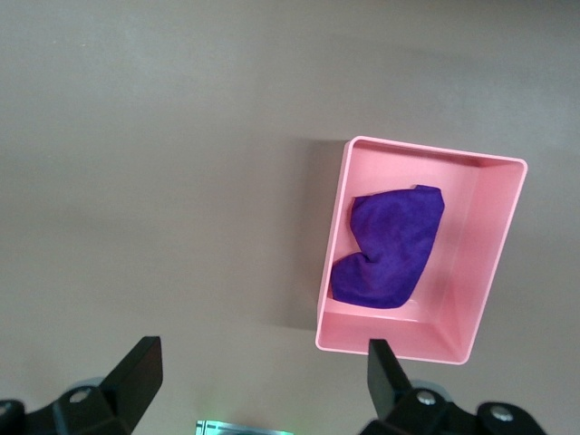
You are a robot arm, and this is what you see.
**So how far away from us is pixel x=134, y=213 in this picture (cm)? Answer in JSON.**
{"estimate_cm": 57.9}

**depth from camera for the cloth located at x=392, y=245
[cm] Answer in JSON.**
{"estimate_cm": 55.4}

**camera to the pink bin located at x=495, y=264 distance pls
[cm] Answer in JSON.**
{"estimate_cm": 49.7}

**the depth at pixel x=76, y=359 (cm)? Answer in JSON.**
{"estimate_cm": 65.2}

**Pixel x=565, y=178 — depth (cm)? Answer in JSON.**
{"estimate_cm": 56.8}

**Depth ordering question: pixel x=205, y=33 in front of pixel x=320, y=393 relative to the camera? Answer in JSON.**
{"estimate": true}

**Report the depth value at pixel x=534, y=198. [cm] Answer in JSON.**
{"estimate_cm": 57.6}

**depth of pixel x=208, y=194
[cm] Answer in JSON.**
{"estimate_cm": 57.1}

